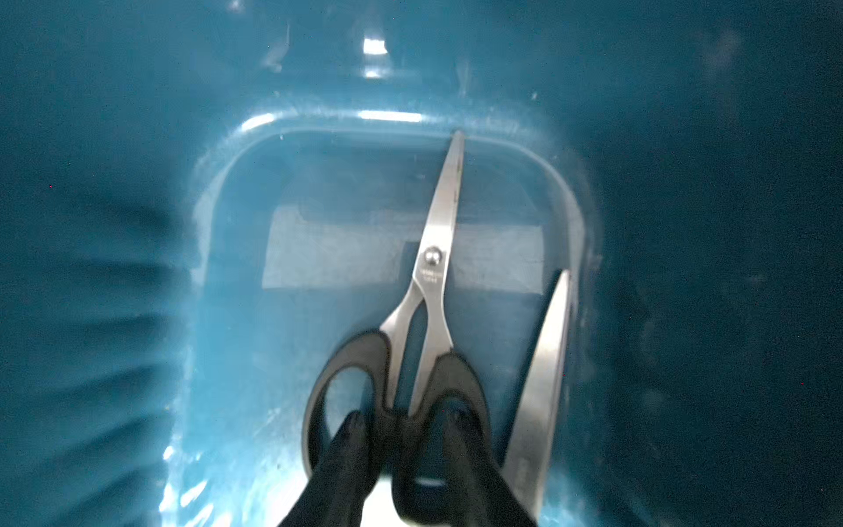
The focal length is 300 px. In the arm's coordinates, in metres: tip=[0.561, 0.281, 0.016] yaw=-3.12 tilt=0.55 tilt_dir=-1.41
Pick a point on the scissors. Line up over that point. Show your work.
Scissors: at (373, 352)
Where the gripper would land: (412, 423)
Error right in the image ≈ -0.013 m
Error up in the image ≈ 0.021 m
Image right, in the arm's axes = (cos(yaw), sin(yaw)) = (cos(-3.12), sin(-3.12)) = (-1.000, -0.022)
Image up, in the arm's axes = (-sin(yaw), cos(yaw)) = (0.022, -1.000)
Move = error right · image right + error up · image up = -0.013 · (-1.000, -0.022) + 0.021 · (0.022, -1.000) = (0.013, -0.021) m
New position = tip + move = (0.561, 0.281) + (0.013, -0.021) = (0.574, 0.260) m
Distance to move = √(0.013² + (-0.021)²) = 0.025 m
Lined up before moving (within 0.02 m)? 0.025 ≥ 0.02, so no
